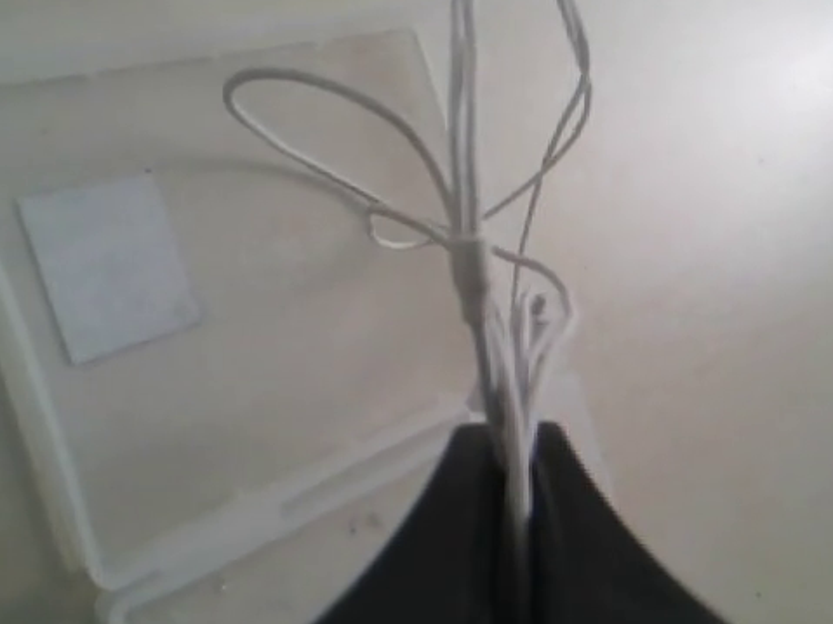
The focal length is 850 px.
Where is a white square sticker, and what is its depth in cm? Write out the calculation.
Position in the image: (108, 263)
Endpoints: (85, 187), (137, 344)
Apparent size = √((137 − 85)² + (344 − 187)²) = 165 px
Physical size ≈ 3.1 cm
Distance from the camera = focal length × physical size ÷ apparent size = 850 × 3.1 ÷ 165 = 16.0 cm
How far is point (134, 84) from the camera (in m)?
0.171
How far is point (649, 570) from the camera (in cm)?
7.9
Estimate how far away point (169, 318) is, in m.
0.168
